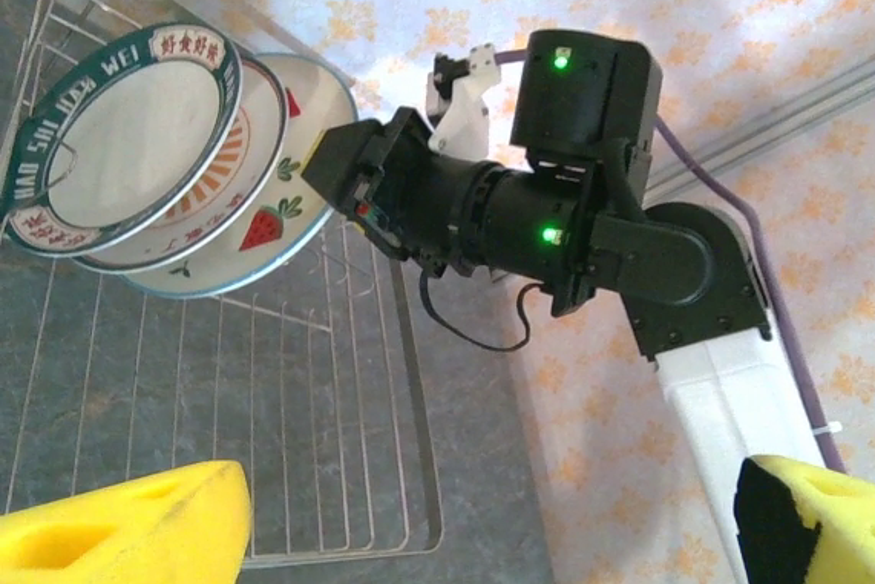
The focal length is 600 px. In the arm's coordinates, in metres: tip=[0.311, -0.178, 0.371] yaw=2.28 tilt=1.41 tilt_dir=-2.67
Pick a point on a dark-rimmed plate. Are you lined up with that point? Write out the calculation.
Dark-rimmed plate: pixel (131, 127)
Spot straight below the gripper: left of the image
Error right in the image ≈ -0.051 m, after correcting for the viewing angle (in raw pixels, the point is right of the landing spot)
Error up in the image ≈ 0.303 m
Image right, in the arm's axes = (cos(yaw), sin(yaw)) = (cos(2.28), sin(2.28)) = (-0.651, 0.759)
Image up, in the arm's axes = (-sin(yaw), cos(yaw)) = (-0.759, -0.651)
Move = error right · image right + error up · image up = -0.051 · (-0.651, 0.759) + 0.303 · (-0.759, -0.651) = (-0.197, -0.236) m
New position = tip + move = (0.311, -0.178) + (-0.197, -0.236) = (0.114, -0.414) m
Distance to move = √((-0.197)² + (-0.236)²) = 0.307 m
Lined up (within 0.02 m)? 0.307 ≥ 0.02, so no
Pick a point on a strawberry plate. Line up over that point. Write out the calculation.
Strawberry plate: pixel (284, 226)
Spot straight below the gripper: left of the image
Error right in the image ≈ 0.048 m
Error up in the image ≈ 0.263 m
Image right, in the arm's axes = (cos(yaw), sin(yaw)) = (cos(2.28), sin(2.28)) = (-0.651, 0.759)
Image up, in the arm's axes = (-sin(yaw), cos(yaw)) = (-0.759, -0.651)
Move = error right · image right + error up · image up = 0.048 · (-0.651, 0.759) + 0.263 · (-0.759, -0.651) = (-0.231, -0.135) m
New position = tip + move = (0.311, -0.178) + (-0.231, -0.135) = (0.080, -0.313) m
Distance to move = √((-0.231)² + (-0.135)²) = 0.268 m
Already lined up (within 0.02 m)? 0.268 ≥ 0.02, so no
